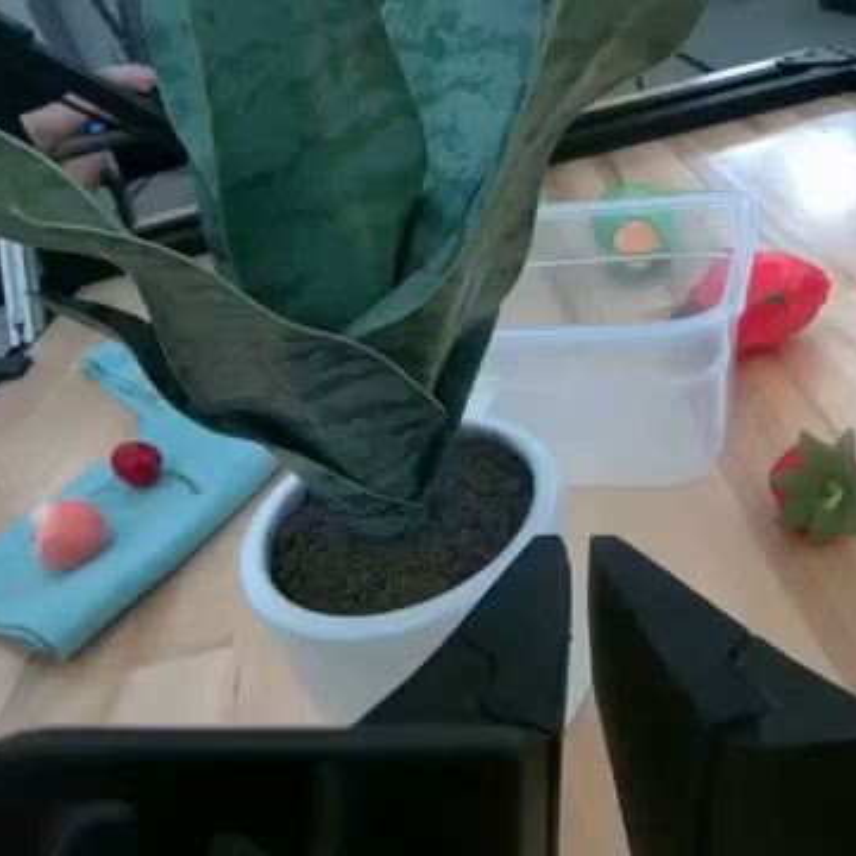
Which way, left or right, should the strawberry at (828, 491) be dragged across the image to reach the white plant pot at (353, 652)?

Left.

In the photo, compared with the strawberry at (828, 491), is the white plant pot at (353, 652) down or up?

Down.

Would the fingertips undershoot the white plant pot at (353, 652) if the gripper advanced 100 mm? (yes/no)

No.

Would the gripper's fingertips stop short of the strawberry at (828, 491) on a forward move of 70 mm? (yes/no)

Yes.

